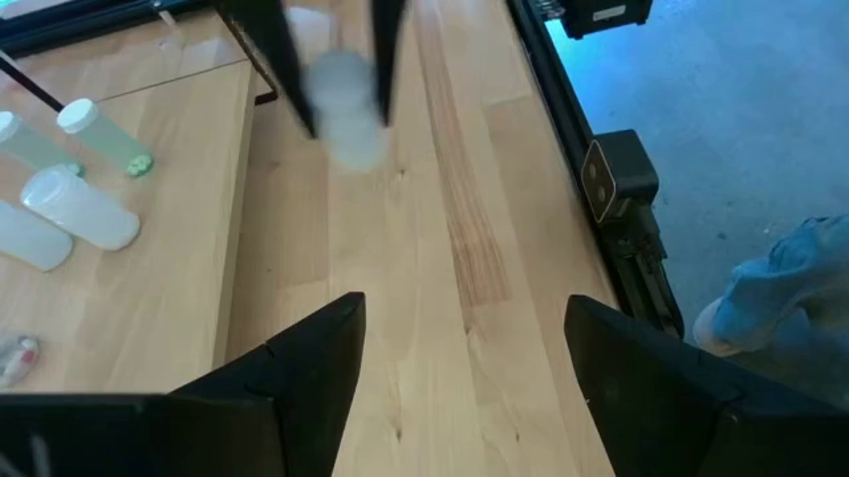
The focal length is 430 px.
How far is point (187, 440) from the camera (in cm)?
4.1
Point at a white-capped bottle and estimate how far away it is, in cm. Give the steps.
Position in the image: (24, 145)
Edges: (25, 163), (45, 136)
Apparent span = sqrt((45 - 25)^2 + (163 - 136)^2) = 34 px
Real span: about 2.5 cm
Depth = focal length * real span / apparent span = 430 * 2.5 / 34 = 31.6 cm
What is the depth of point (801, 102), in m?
1.25
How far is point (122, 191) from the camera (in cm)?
34.4
